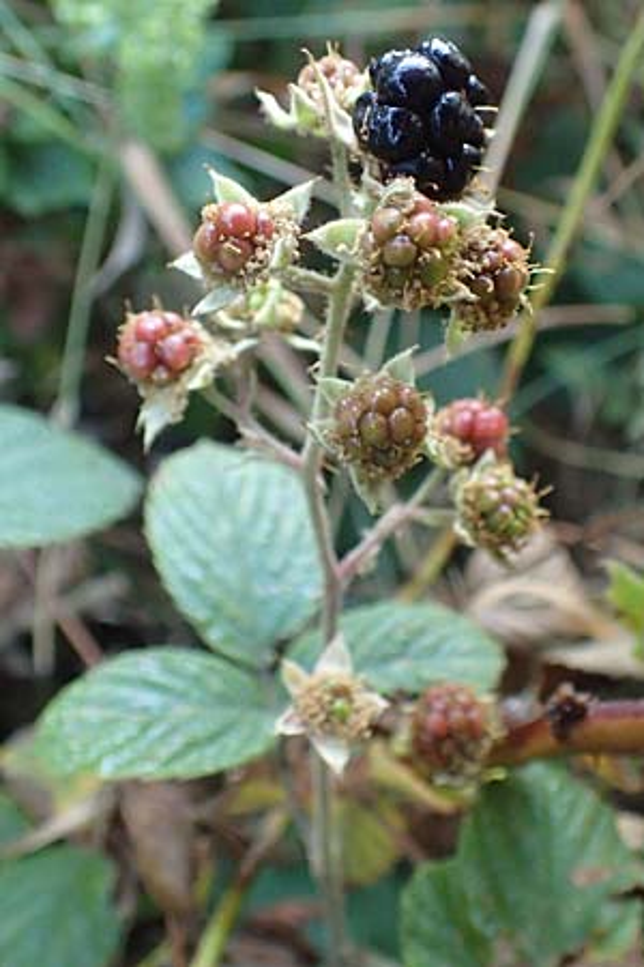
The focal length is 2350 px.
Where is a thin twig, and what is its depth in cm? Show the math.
Position in the image: (82, 299)
Edge pixels: (63, 424), (106, 155)
Span in the image = √((106 − 63)² + (424 − 155)²) = 272 px
Physical span ≈ 4.8 cm
Depth = focal length × physical span ÷ span in the image = 2350 × 4.8 ÷ 272 = 41.5 cm
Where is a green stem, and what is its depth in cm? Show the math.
Position in the image: (316, 454)
Edge pixels: (325, 639), (346, 265)
Span in the image = √((346 − 325)² + (639 − 265)²) = 375 px
Physical span ≈ 4.2 cm
Depth = focal length × physical span ÷ span in the image = 2350 × 4.2 ÷ 375 = 26.3 cm
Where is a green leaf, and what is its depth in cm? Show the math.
Position in the image: (157, 718)
Edge pixels: (39, 729), (273, 710)
Span in the image = √((273 − 39)² + (729 − 710)²) = 235 px
Physical span ≈ 3.0 cm
Depth = focal length × physical span ÷ span in the image = 2350 × 3.0 ÷ 235 = 30.0 cm
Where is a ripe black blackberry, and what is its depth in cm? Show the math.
Position in the image: (423, 117)
Edge pixels: (411, 50), (441, 198)
Span in the image = √((441 − 411)² + (198 − 50)²) = 151 px
Physical span ≈ 1.6 cm
Depth = focal length × physical span ÷ span in the image = 2350 × 1.6 ÷ 151 = 24.9 cm
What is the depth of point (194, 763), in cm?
29.3
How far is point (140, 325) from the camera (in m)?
0.28
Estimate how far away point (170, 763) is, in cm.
29.3
